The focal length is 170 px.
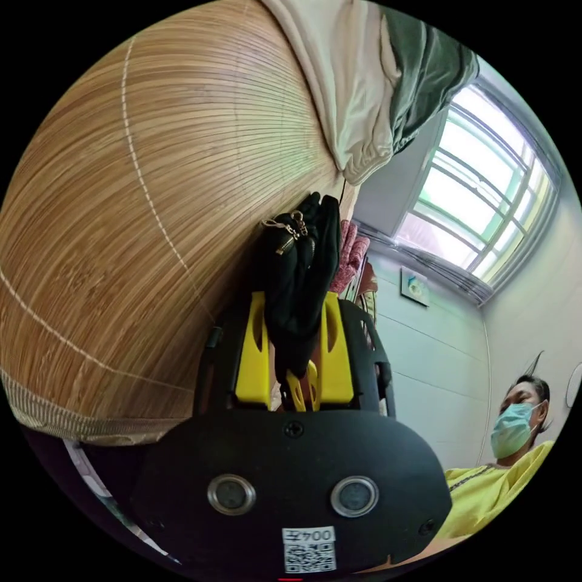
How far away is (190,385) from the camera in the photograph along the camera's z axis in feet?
0.389

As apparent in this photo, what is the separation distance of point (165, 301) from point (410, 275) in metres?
2.601

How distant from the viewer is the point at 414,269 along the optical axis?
214.8cm

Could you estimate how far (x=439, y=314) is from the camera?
1.708 metres

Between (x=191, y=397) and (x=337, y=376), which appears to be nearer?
(x=337, y=376)

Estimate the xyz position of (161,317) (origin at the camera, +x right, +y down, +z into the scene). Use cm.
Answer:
(-7.1, 1.2, 7.5)

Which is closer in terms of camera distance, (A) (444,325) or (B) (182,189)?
(B) (182,189)

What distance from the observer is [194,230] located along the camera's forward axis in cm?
7.9

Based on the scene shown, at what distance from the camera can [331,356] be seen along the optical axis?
7.6cm

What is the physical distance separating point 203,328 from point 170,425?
0.098 metres

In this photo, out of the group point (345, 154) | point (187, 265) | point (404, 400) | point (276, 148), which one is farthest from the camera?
point (404, 400)

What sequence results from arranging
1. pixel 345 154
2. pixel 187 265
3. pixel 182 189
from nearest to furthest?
pixel 182 189 < pixel 187 265 < pixel 345 154

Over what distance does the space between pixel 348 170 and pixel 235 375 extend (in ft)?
1.599

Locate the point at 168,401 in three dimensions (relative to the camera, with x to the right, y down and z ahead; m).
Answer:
(-0.093, 0.078, 0.092)

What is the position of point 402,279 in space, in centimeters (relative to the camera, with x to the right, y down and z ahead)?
(143.3, -21.5, 196.6)

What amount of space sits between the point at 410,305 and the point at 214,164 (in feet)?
7.287

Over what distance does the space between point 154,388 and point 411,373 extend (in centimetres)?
181.1

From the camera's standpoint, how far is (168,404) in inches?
3.66

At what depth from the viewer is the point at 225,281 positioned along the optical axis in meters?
0.128

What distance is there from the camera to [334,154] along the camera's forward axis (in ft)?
0.789

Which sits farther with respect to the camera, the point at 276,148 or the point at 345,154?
the point at 345,154

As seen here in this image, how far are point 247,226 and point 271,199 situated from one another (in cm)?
4.3

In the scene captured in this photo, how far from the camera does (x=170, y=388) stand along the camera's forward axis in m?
0.094
